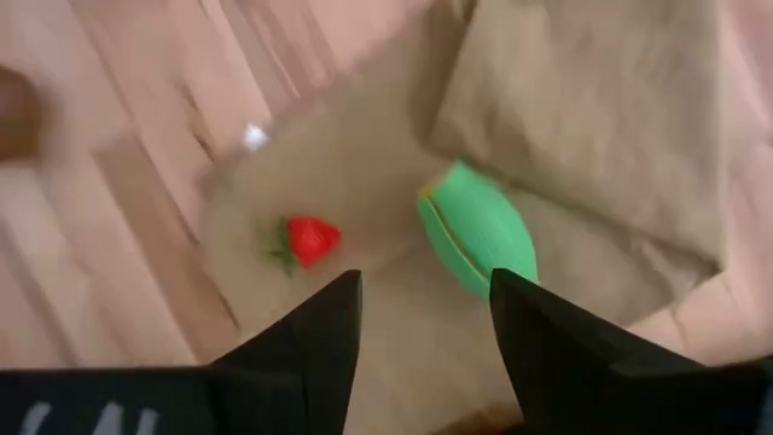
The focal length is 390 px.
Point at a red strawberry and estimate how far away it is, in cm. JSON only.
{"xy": [309, 236], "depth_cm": 23.8}
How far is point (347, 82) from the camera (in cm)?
24.9
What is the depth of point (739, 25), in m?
0.213
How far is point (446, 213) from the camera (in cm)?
21.9
